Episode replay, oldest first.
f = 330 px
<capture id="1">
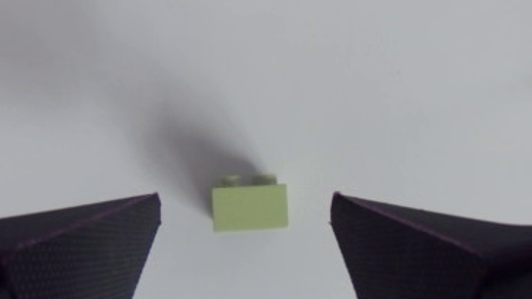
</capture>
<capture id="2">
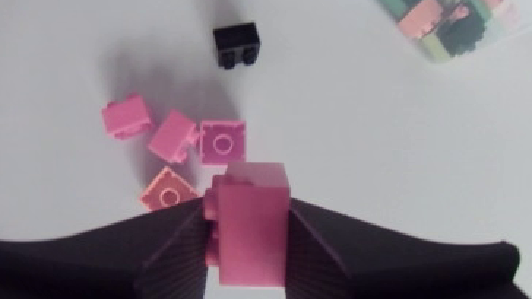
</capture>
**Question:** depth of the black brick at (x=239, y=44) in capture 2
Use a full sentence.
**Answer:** The black brick at (x=239, y=44) in capture 2 sits 23.2cm from the camera.

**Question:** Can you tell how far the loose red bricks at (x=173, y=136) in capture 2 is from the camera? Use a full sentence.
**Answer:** From where the picture was taken, the loose red bricks at (x=173, y=136) in capture 2 is about 21.5cm away.

